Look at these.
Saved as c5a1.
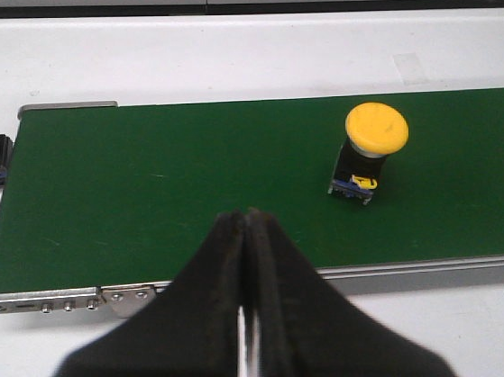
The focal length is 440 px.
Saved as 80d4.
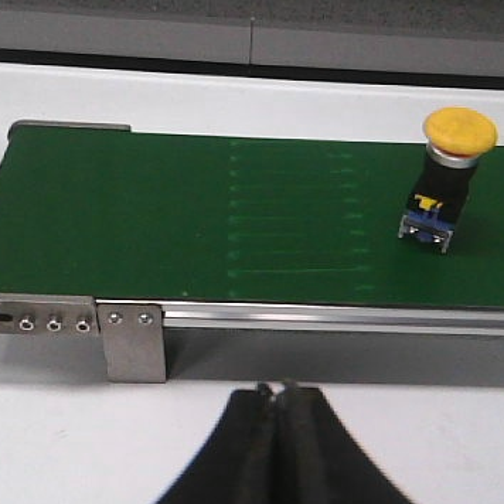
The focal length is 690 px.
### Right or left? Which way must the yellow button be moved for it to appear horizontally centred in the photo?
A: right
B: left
B: left

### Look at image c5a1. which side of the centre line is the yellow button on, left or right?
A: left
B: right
B: right

